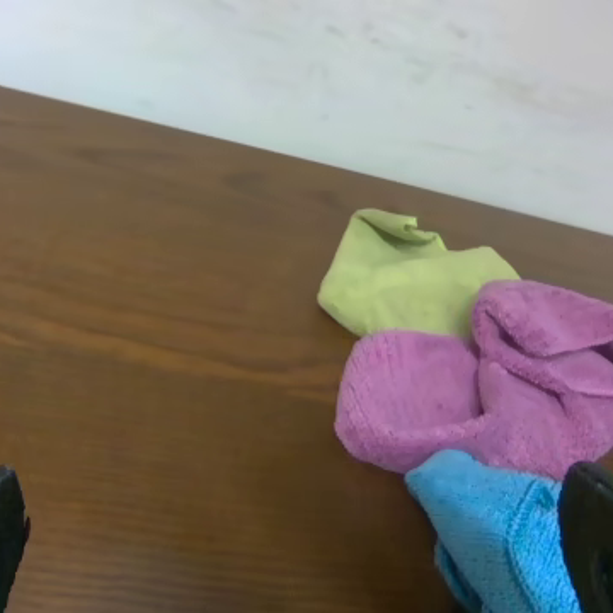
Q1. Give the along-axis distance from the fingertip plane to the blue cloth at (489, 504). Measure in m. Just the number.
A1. 0.101

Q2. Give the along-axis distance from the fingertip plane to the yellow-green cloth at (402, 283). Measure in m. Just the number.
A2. 0.298

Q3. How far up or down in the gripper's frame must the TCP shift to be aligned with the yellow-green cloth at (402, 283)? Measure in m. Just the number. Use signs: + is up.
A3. -0.081

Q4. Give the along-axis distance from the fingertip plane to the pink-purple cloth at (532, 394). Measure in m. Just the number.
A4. 0.202

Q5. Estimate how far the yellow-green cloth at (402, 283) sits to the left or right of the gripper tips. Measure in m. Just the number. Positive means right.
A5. +0.084

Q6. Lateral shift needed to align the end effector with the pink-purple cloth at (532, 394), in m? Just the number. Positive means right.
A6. +0.145

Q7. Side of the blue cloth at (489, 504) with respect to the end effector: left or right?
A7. right

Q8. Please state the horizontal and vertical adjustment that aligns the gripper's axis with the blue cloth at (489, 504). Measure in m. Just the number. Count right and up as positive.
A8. +0.085, -0.099

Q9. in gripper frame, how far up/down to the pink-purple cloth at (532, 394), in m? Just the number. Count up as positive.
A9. -0.111

